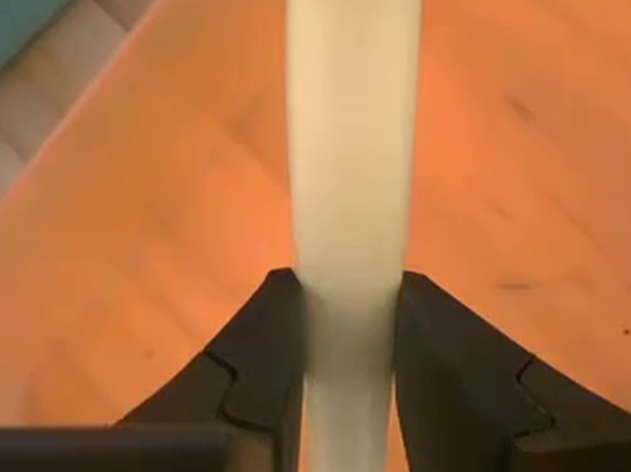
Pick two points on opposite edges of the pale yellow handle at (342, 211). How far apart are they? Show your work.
True span: about 1.7 cm
Edges: (292, 211), (406, 213)
Apparent span = sqrt((406 - 292)^2 + (213 - 211)^2) = 114 px
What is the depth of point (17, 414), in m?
0.221
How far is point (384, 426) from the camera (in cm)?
11.4
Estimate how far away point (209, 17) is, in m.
0.182
